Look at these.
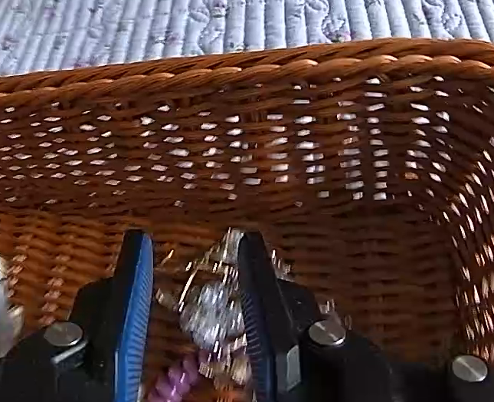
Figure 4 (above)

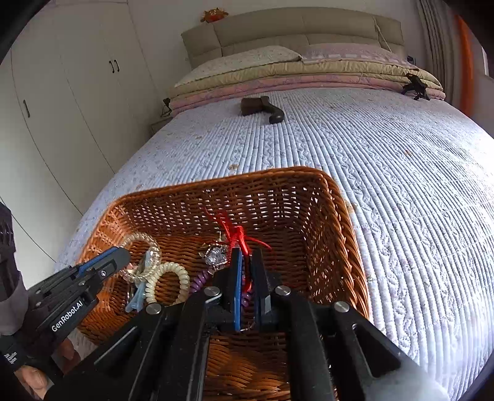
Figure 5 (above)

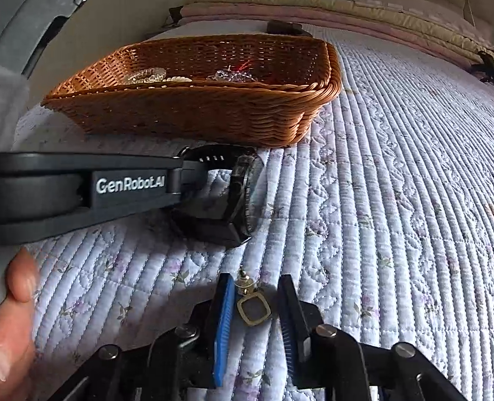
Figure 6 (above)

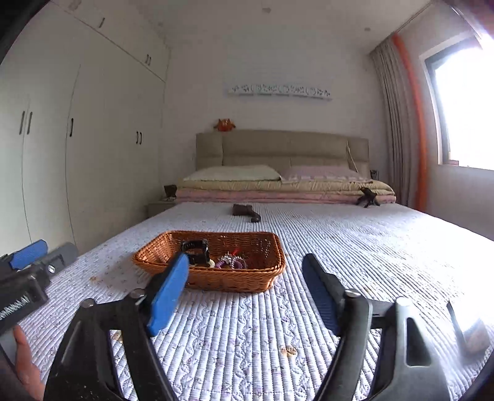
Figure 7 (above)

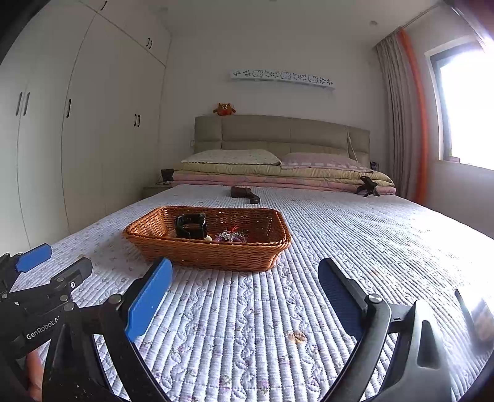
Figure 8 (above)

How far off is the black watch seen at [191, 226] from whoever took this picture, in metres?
0.336 m, roughly.
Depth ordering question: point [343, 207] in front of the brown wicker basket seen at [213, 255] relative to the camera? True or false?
False
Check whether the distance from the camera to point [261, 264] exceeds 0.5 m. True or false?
False
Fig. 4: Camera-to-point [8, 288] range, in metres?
The depth is 0.176 m.
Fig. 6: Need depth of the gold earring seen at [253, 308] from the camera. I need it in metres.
Approximately 0.117 m.
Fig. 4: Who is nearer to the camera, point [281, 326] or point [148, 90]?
Point [281, 326] is nearer the lens.
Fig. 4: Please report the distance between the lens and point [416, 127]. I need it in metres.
Somewhere near 0.147 m.
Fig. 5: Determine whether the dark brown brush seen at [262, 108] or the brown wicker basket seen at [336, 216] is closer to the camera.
The closer one is the brown wicker basket.
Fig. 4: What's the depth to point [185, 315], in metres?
Roughly 0.151 m from the viewpoint.
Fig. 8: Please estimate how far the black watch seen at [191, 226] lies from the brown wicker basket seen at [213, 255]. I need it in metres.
Around 0.083 m.
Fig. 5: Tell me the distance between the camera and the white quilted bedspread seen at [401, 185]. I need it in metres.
The depth is 0.209 m.
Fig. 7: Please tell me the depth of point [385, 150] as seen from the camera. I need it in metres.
Roughly 1.813 m from the viewpoint.
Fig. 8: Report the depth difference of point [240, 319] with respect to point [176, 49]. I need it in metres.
Just about -1.453 m.
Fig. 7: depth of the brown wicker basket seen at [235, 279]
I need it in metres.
It's 0.295 m away.
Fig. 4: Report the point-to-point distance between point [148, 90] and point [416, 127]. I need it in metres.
I get 0.089 m.
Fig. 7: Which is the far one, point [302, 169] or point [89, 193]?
Point [302, 169] is the farther one.
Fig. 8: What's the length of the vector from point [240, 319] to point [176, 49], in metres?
Estimated: 2.692 m.
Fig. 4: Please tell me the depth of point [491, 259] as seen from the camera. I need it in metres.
Depth: 0.140 m.
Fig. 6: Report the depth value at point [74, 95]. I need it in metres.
0.180 m, roughly.
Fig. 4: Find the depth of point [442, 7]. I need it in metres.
Maybe 0.220 m.
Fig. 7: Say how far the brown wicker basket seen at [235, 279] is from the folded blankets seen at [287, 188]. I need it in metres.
Just about 1.053 m.
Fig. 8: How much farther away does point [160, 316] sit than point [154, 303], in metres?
Estimated 0.107 m.
